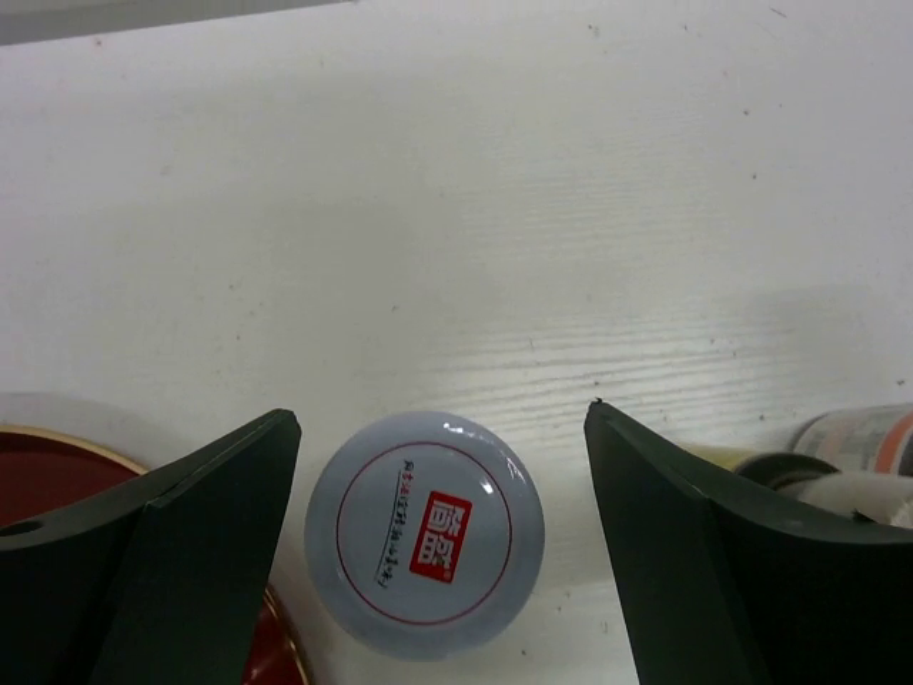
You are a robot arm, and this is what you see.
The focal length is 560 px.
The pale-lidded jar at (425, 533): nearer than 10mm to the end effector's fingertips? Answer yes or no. No
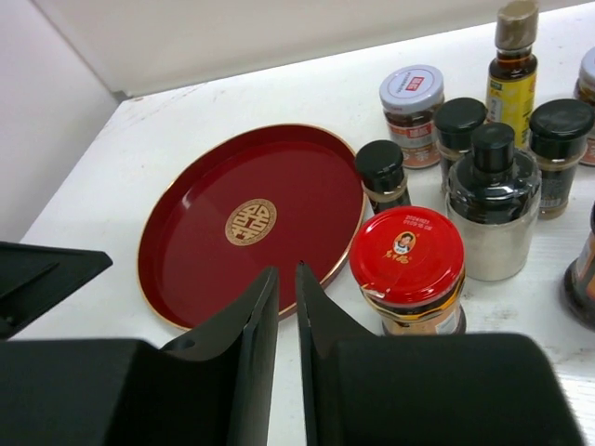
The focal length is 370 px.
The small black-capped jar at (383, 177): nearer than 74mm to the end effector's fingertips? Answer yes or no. No
